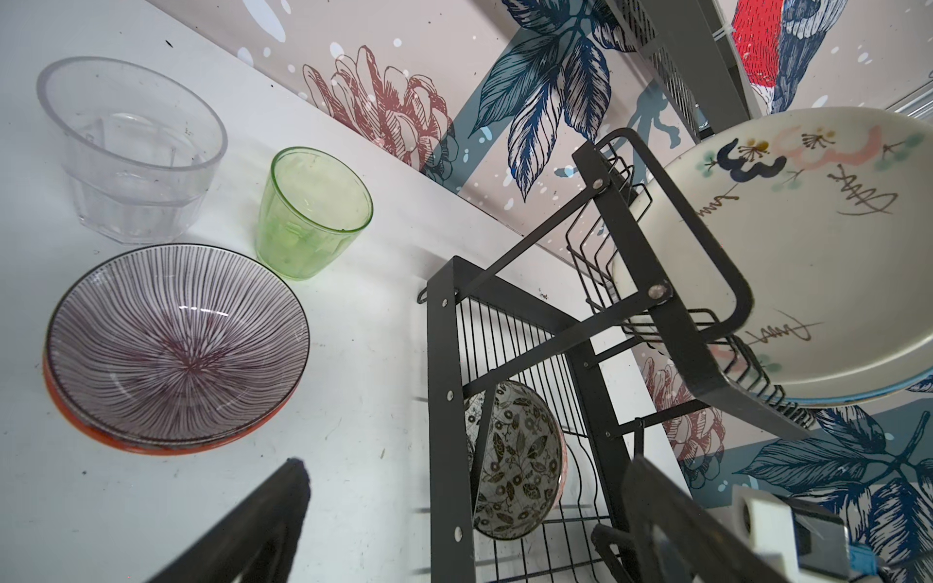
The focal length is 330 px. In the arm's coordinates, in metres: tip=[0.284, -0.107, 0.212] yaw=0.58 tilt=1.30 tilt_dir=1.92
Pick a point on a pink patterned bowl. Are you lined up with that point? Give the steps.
Pink patterned bowl: at (180, 338)
Spot straight below the gripper: (256, 553)
Error right in the picture: about -0.092 m
Error up in the picture: about 0.096 m
Picture right, in the arm's axes = (cos(yaw), sin(yaw)) = (cos(0.58), sin(0.58)) = (0.836, 0.548)
Picture up, in the arm's axes = (-sin(yaw), cos(yaw)) = (-0.548, 0.836)
Move = error right * picture right + error up * picture up = -0.092 * (0.836, 0.548) + 0.096 * (-0.548, 0.836) = (-0.130, 0.030) m
Goal = tip + move = (0.284, -0.107) + (-0.130, 0.030) = (0.154, -0.077) m
Length of the move = sqrt((-0.130)^2 + 0.030^2) = 0.133 m
Lined up (within 0.02 m)? 0.133 >= 0.02, so no
